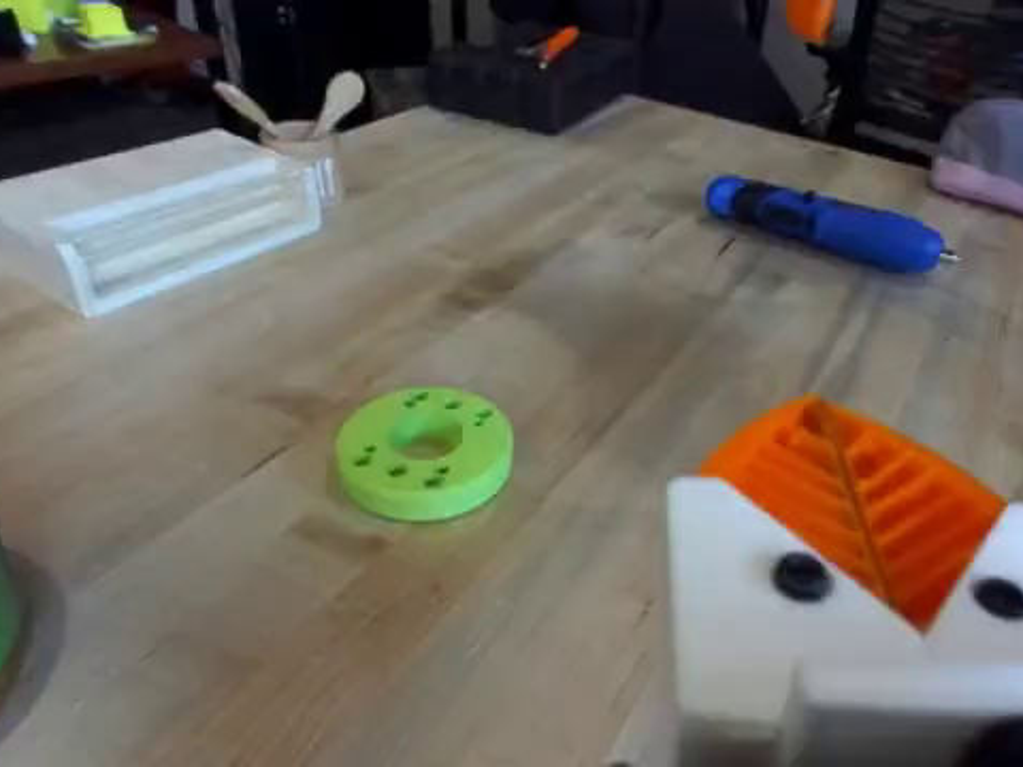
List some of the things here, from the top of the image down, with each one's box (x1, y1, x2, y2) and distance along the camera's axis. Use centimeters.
1. black box: [424, 30, 637, 134], 83.6 cm
2. small wooden spoon: [309, 70, 367, 141], 62.2 cm
3. small wooden spoon: [213, 81, 277, 136], 58.0 cm
4. small beige cup: [260, 121, 345, 211], 61.9 cm
5. blue electric screwdriver: [705, 177, 957, 273], 63.5 cm
6. lime green ring: [335, 388, 514, 522], 40.3 cm

